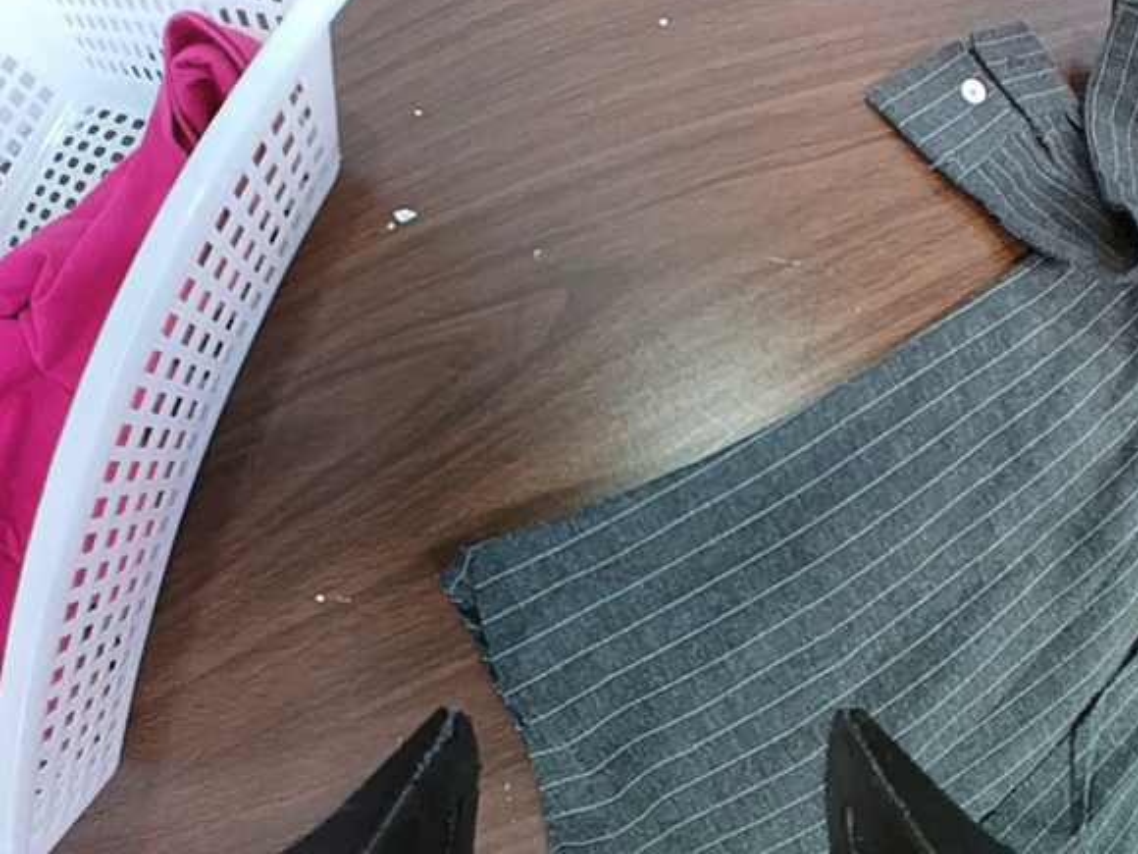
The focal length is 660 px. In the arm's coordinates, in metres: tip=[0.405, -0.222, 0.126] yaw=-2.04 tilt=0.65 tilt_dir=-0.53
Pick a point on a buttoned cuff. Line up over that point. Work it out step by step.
Buttoned cuff: pixel (982, 118)
Going straight down, the gripper lands at: (633, 645)
Error right in the picture ≈ 0.154 m
Error up in the picture ≈ 0.212 m
Picture right, in the arm's axes = (cos(yaw), sin(yaw)) = (cos(-2.04), sin(-2.04)) = (-0.452, -0.892)
Picture up, in the arm's axes = (-sin(yaw), cos(yaw)) = (0.892, -0.452)
Move = error right · picture right + error up · picture up = 0.154 · (-0.452, -0.892) + 0.212 · (0.892, -0.452) = (0.119, -0.233) m
Target = tip + move = (0.405, -0.222) + (0.119, -0.233) = (0.524, -0.455) m
Distance to move = √(0.119² + (-0.233)²) = 0.262 m
Lined up already (within 0.02 m)? 0.262 ≥ 0.02, so no
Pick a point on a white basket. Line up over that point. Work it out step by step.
White basket: pixel (216, 285)
Going straight down, the gripper lands at: (633, 645)
Error right in the picture ≈ -0.123 m
Error up in the picture ≈ 0.099 m
Picture right, in the arm's axes = (cos(yaw), sin(yaw)) = (cos(-2.04), sin(-2.04)) = (-0.452, -0.892)
Picture up, in the arm's axes = (-sin(yaw), cos(yaw)) = (0.892, -0.452)
Move = error right · picture right + error up · picture up = -0.123 · (-0.452, -0.892) + 0.099 · (0.892, -0.452) = (0.144, 0.065) m
Target = tip + move = (0.405, -0.222) + (0.144, 0.065) = (0.549, -0.157) m
Distance to move = √(0.144² + 0.065²) = 0.158 m
Lined up already (within 0.02 m)? 0.158 ≥ 0.02, so no
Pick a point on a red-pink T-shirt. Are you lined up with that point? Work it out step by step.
Red-pink T-shirt: pixel (79, 324)
Going straight down, the gripper lands at: (633, 645)
Error right in the picture ≈ -0.208 m
Error up in the picture ≈ 0.098 m
Picture right, in the arm's axes = (cos(yaw), sin(yaw)) = (cos(-2.04), sin(-2.04)) = (-0.452, -0.892)
Picture up, in the arm's axes = (-sin(yaw), cos(yaw)) = (0.892, -0.452)
Move = error right · picture right + error up · picture up = -0.208 · (-0.452, -0.892) + 0.098 · (0.892, -0.452) = (0.181, 0.141) m
Target = tip + move = (0.405, -0.222) + (0.181, 0.141) = (0.586, -0.081) m
Distance to move = √(0.181² + 0.141²) = 0.229 m
Lined up (within 0.02 m)? 0.229 ≥ 0.02, so no
